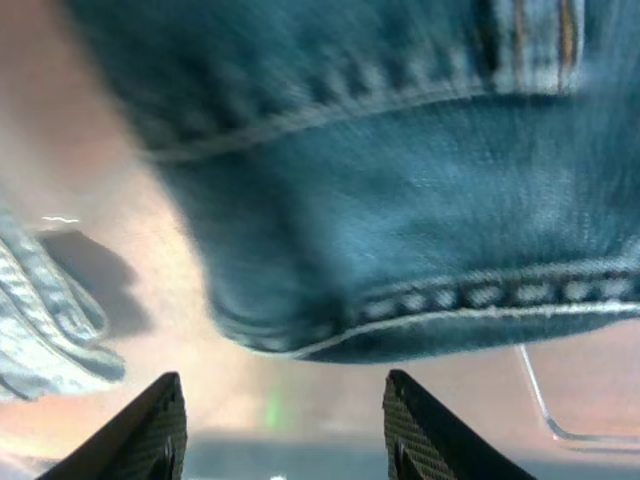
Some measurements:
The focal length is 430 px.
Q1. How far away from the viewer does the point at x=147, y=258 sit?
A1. 0.229 metres

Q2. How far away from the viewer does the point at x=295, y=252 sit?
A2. 0.209 metres

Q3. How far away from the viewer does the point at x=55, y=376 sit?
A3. 0.257 metres

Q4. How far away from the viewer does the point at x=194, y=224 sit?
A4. 0.207 metres

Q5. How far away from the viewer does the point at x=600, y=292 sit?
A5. 0.201 metres

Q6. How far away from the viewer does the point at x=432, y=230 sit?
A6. 0.190 metres

